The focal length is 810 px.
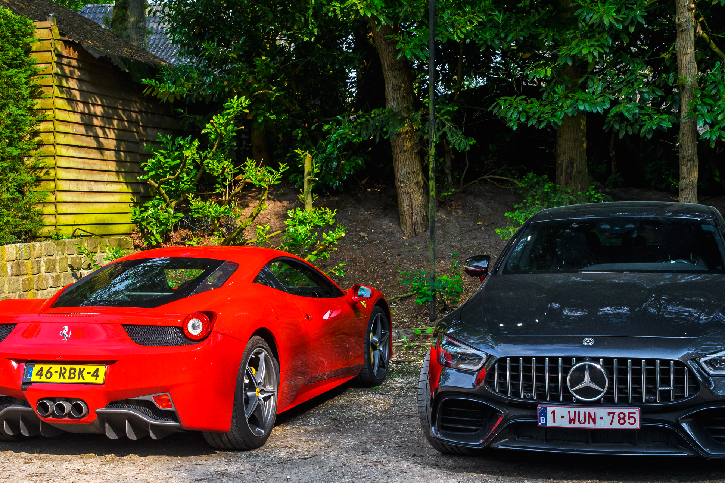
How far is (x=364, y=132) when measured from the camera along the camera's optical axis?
1280 centimetres

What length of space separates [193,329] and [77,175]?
24.6ft

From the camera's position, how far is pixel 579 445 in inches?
165

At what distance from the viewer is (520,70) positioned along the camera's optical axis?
42.4 ft

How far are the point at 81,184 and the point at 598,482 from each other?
9.17 m

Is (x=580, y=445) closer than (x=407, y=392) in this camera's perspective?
Yes

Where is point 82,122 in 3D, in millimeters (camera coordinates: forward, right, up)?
(11785, -4042, 1713)

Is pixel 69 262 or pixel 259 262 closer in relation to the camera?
pixel 259 262

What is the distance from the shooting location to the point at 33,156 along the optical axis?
10610mm

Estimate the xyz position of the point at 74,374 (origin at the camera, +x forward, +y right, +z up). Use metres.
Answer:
(4.72, -1.68, -0.78)

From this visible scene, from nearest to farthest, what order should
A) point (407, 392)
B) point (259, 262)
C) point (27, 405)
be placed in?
point (27, 405)
point (259, 262)
point (407, 392)

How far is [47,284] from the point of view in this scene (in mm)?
10204

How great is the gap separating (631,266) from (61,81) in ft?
28.1

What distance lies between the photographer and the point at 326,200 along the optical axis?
14463mm

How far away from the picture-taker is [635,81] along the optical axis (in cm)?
1110

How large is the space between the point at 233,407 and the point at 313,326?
126 cm

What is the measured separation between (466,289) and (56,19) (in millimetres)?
8405

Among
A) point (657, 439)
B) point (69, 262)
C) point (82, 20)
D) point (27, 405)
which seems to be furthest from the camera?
point (82, 20)

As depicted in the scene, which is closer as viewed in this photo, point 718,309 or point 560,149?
point 718,309

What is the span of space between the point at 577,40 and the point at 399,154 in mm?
3249

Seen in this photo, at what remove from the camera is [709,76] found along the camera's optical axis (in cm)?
1033

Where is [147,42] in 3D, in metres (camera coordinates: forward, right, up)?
(36.33, -9.54, 8.83)

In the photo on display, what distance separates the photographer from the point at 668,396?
409 cm
